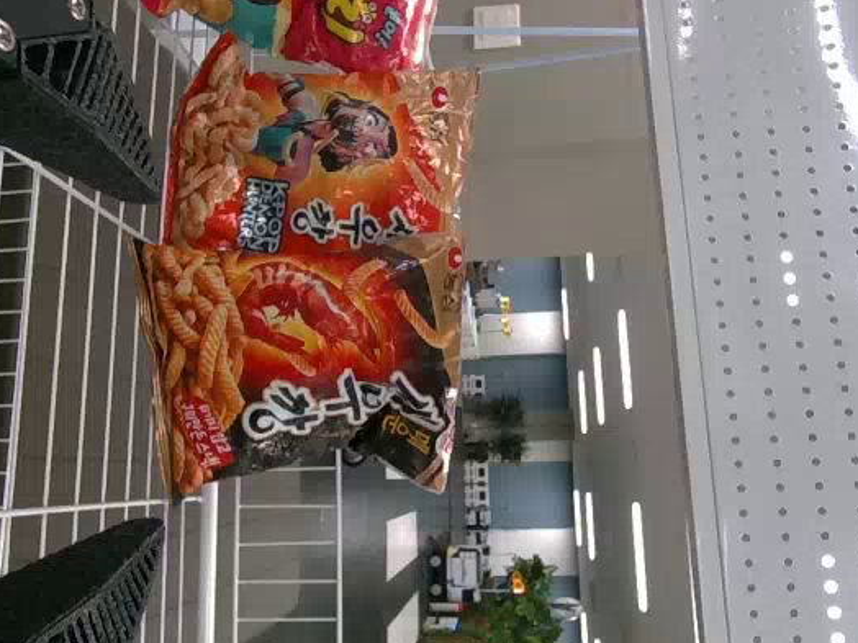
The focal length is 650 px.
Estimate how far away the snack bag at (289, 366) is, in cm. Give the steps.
Physical size: about 18.8 cm
Endpoints: (155, 370), (458, 363)
Size in the image = sqrt((458 - 155)^2 + (370 - 363)^2) = 303 px
Depth = focal length * physical size / size in the image = 650 * 18.8 / 303 = 40.3 cm
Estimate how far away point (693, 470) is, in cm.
43.2
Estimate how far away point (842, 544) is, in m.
0.41
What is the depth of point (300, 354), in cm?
38.4
